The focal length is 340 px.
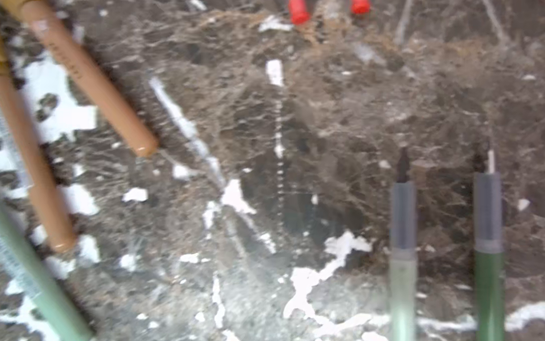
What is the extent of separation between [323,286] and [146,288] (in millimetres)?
86

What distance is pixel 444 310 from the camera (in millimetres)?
139

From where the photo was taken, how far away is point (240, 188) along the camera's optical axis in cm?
16.3

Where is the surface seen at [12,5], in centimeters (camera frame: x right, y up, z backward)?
(-11.2, 6.8, -17.6)

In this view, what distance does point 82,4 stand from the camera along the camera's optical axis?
0.180m

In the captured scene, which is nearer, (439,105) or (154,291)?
(439,105)

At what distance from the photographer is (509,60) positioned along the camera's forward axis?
126 mm

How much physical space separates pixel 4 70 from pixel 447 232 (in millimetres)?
215

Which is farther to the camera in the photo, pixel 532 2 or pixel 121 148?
pixel 121 148

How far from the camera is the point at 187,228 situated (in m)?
0.171

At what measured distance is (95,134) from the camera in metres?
0.182

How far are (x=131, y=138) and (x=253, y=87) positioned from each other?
0.058 metres

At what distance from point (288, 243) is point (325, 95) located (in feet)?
0.215

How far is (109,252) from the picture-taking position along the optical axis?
0.603ft

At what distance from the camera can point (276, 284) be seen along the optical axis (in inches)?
6.32

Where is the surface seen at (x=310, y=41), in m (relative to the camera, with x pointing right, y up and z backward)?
(0.018, 0.054, -0.150)

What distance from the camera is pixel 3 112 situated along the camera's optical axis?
18.1 centimetres

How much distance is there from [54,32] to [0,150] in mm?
65

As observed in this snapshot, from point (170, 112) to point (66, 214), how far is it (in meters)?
0.068

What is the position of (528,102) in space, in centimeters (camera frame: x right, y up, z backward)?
(10.9, 2.7, -12.5)
